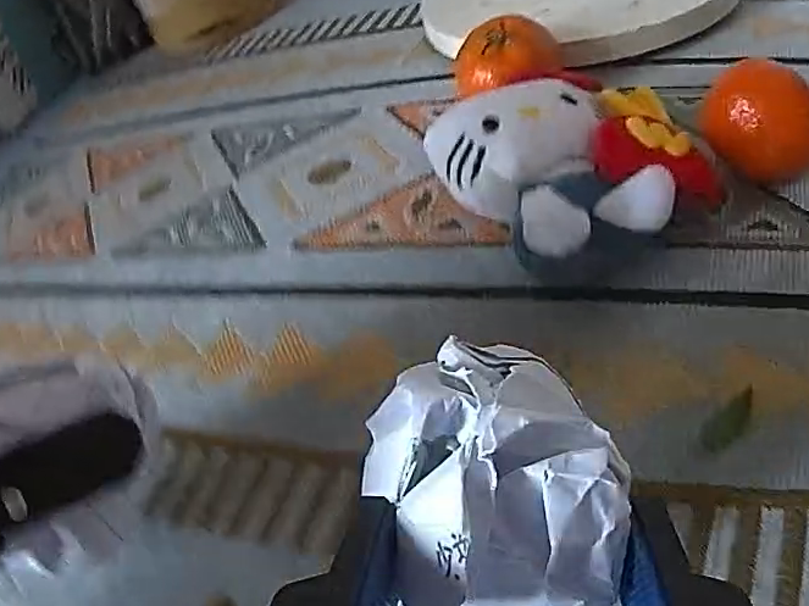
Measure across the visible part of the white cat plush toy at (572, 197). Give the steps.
Physical span ≈ 6.2 cm
Edge pixels: (471, 97), (633, 257)
Apparent span = √((633 - 471)² + (257 - 97)²) = 228 px
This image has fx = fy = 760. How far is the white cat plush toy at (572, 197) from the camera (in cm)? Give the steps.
Distance from the camera = focal length × physical span / apparent span = 760 × 6.2 / 228 = 20.7 cm
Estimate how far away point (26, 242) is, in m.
0.29
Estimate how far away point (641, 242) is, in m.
0.19
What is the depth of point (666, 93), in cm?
24.6
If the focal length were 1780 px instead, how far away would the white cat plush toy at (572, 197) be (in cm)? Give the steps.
Distance from the camera = focal length × physical span / apparent span = 1780 × 6.2 / 228 = 48.4 cm
